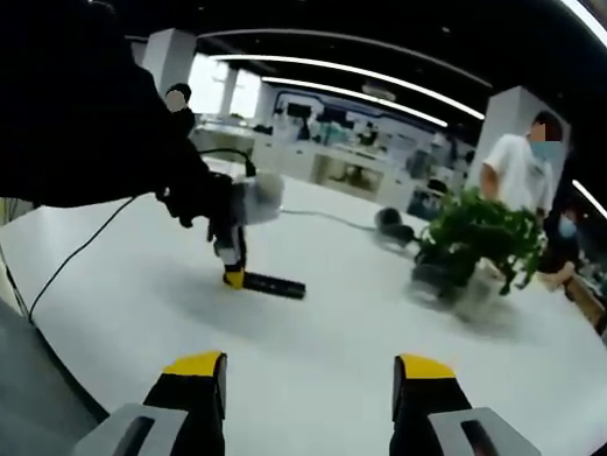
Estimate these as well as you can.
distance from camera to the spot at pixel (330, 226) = 0.76 m
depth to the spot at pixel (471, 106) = 3.19 m
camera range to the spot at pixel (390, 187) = 2.60 m
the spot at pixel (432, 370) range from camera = 0.08 m
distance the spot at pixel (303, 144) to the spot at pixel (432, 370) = 2.78 m
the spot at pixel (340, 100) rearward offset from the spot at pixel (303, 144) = 1.37 m
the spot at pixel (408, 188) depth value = 2.53 m
